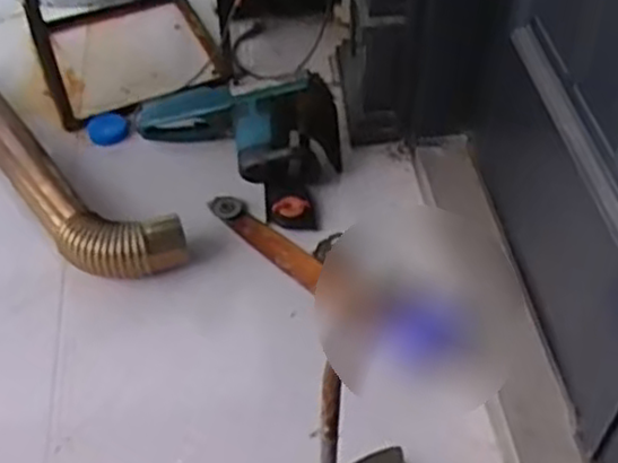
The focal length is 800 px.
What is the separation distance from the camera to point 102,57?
199.4cm

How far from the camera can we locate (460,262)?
153.3cm

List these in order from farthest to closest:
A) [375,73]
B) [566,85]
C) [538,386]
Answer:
[375,73] > [538,386] > [566,85]

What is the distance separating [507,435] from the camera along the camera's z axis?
1.33 meters

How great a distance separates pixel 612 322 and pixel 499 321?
25.9 cm

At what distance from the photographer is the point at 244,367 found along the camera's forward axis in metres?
1.43

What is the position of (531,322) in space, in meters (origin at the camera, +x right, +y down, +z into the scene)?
(0.389, 0.159, 1.417)

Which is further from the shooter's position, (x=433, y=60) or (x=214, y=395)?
(x=433, y=60)

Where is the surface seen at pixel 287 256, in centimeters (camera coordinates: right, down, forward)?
(-4.3, 5.1, 160.8)

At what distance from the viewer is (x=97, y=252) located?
148.6 cm

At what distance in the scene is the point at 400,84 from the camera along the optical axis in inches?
66.34

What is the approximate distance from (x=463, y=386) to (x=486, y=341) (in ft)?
0.29

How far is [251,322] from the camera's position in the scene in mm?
1495

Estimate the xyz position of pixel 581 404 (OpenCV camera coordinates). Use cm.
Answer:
(42.9, 27.3, 127.9)

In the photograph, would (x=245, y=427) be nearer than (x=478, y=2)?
Yes

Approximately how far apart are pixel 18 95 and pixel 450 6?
1.13m

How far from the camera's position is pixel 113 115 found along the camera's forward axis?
6.186 ft

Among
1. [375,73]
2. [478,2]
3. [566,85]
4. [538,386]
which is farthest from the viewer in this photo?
[375,73]

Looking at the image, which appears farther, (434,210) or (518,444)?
(434,210)

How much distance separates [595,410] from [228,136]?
3.030ft

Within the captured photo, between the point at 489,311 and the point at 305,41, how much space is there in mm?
990

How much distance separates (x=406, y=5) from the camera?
1561 mm

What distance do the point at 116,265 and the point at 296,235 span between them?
0.37 meters
